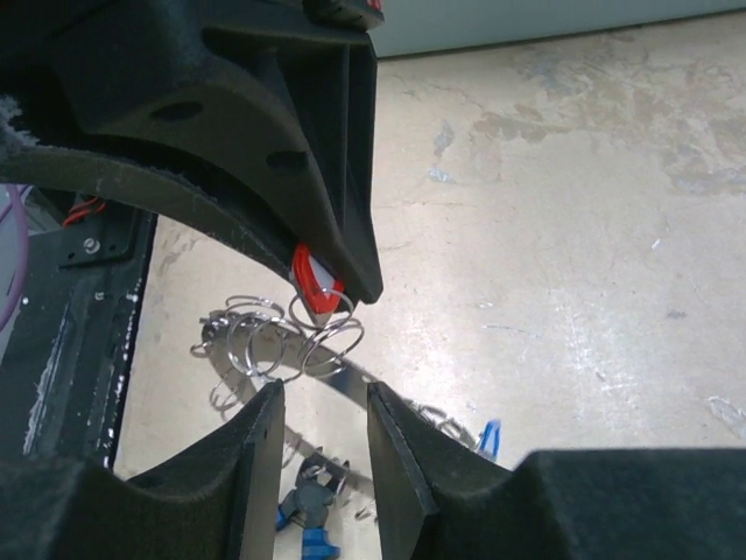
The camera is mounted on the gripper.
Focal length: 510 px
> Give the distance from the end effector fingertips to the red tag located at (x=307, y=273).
0.034 meters
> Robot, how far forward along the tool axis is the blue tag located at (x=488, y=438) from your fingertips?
0.055 meters
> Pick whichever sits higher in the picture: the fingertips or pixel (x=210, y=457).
the fingertips
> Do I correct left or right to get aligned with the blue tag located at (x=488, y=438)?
right
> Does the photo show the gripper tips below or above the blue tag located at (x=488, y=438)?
above
